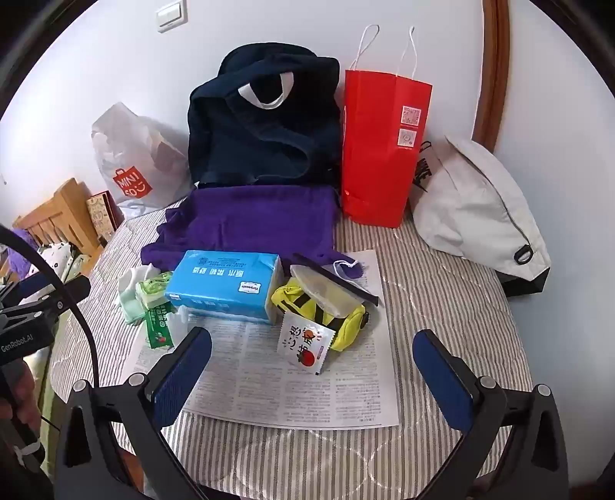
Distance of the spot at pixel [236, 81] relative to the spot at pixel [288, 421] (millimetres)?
roughly 526 millimetres
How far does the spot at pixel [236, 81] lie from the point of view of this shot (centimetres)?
roughly 32.0 centimetres
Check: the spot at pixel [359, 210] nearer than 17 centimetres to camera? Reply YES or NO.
NO
